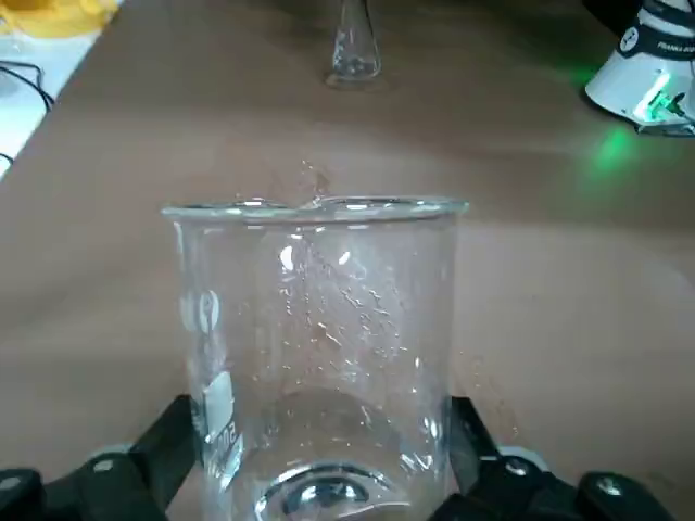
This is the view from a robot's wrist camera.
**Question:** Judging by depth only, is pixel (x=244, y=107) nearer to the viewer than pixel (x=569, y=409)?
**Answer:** nope

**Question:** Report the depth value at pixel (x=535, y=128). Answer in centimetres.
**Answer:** 74.0

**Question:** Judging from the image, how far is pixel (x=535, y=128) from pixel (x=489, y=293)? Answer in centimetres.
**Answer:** 40.8

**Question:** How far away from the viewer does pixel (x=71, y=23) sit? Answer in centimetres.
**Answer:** 77.9

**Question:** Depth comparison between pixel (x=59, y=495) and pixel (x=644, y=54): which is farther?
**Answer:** pixel (x=644, y=54)

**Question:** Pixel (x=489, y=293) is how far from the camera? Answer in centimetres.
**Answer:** 49.0

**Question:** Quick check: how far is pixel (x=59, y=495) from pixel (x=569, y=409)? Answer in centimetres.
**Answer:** 43.0

